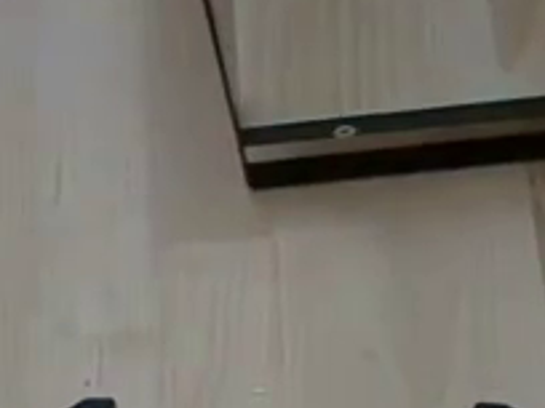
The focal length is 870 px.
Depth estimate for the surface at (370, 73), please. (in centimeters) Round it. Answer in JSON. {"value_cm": 30}
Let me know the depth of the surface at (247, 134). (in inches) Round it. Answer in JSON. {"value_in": 12}
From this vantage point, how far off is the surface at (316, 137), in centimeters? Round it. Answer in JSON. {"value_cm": 29}
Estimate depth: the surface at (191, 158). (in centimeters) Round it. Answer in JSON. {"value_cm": 34}
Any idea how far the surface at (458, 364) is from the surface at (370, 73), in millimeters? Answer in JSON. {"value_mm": 104}
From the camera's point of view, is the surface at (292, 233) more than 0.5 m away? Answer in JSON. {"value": false}
